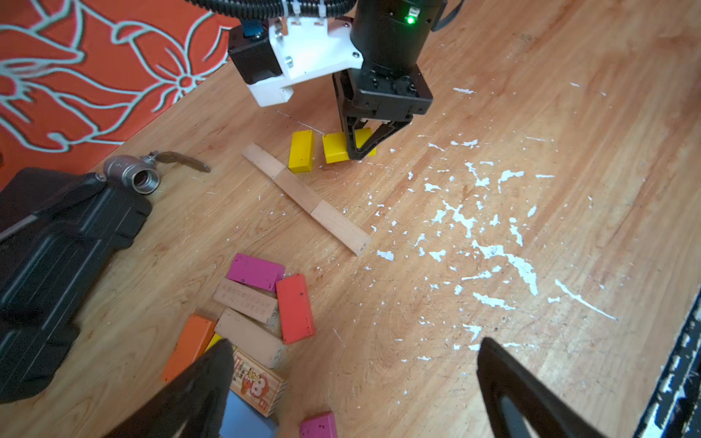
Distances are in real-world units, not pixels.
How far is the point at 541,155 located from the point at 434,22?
214 millimetres

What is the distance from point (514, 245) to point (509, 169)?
0.294 feet

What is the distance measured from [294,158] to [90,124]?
0.38m

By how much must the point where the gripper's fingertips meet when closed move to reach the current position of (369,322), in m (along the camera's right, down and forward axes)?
(0.015, 0.055, 0.154)

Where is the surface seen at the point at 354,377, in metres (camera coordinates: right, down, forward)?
(0.000, 0.147, 0.231)

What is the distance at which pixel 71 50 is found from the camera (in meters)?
0.36

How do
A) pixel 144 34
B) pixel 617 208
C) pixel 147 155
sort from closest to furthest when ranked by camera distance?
pixel 617 208, pixel 147 155, pixel 144 34

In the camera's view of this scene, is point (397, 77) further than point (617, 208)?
No

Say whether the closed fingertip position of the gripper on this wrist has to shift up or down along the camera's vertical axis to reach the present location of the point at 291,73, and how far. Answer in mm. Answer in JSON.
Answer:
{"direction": "up", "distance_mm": 150}

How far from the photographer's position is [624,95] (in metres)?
0.31

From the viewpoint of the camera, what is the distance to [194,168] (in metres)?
0.38

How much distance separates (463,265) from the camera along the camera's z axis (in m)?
0.26

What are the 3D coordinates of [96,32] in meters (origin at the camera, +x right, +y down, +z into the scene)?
(-0.391, -0.253, 0.369)

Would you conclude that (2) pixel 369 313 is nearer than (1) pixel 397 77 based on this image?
No

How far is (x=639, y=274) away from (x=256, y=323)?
0.38 metres

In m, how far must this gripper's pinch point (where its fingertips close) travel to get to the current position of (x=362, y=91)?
0.17

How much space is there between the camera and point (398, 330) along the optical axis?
24.2 cm

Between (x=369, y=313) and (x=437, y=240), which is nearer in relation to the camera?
(x=369, y=313)

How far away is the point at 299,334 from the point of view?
24.2 centimetres

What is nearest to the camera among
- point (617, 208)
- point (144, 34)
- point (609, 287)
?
point (609, 287)

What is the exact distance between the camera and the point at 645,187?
0.852ft

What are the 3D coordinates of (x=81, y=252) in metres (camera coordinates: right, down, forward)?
(-0.325, 0.046, 0.291)

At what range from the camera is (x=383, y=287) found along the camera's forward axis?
26.2cm

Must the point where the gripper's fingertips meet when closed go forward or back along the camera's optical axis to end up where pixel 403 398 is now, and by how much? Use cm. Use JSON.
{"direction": "forward", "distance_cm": 12.4}

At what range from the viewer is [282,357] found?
0.25 metres

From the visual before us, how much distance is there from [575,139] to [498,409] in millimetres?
338

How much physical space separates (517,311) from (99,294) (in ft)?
1.61
